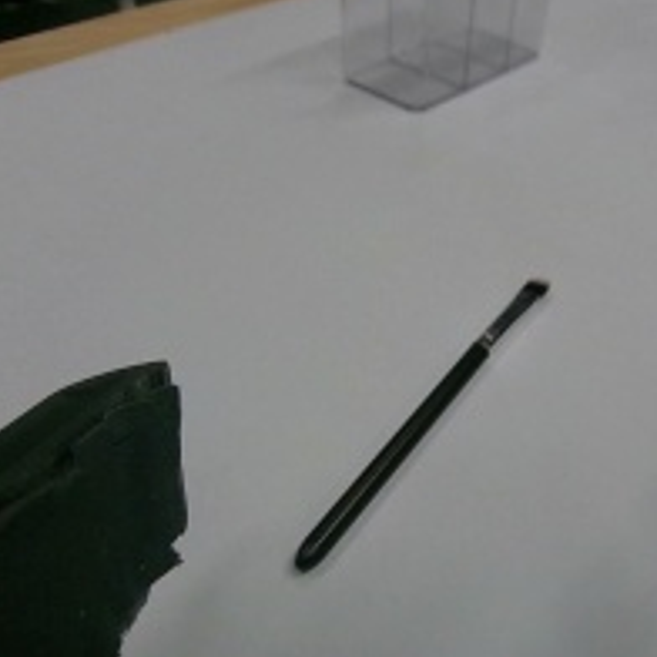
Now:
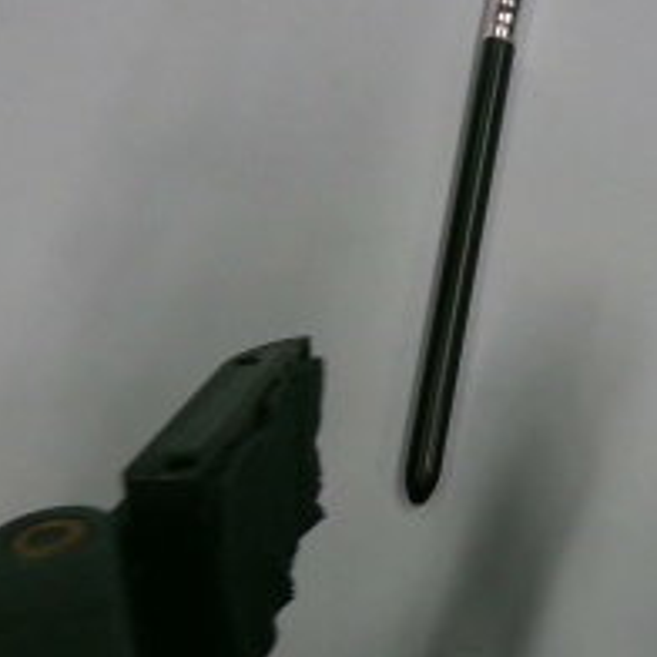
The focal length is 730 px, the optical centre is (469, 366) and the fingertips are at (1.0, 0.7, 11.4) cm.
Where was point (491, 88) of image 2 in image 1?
[462, 368]
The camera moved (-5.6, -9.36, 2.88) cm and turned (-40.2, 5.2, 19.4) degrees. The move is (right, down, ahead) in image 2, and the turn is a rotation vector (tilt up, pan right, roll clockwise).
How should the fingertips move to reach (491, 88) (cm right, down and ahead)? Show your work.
Same point in image 1: (462, 368)
Lens distortion: small
With the camera's turn undone = (462, 368) rotated by (40.2, -5.2, -19.4) degrees = (275, -219)
Parallax in y = -219 - 88 = -307 px
Pixels from centre = -219 - 366 = -585 px
Depth = (focal length * move down - pixels from centre * move ahead) / parallax = (730 * (-9.36) - (-585) * 2.88) / (-307) = (-6832.8 - (-1684.8)) / (-307) = -5148 / (-307) = 16.8 cm
Right of the camera = (x - centre x) * depth / focal length = (491 - 469) * 16.8 / 730 = 0.5 cm
Down from the camera = (y - centre y) * depth / focal length = (88 - 366) * 16.8 / 730 = -6.4 cm
From the fingertips = (right, down, depth) - fingertips = (0.5, -6.4, 16.8) - (1.0, 0.7, 11.4) = (-0.5, -7.1, 5.4) cm
If I closed now, would that point be between the fingertips? no
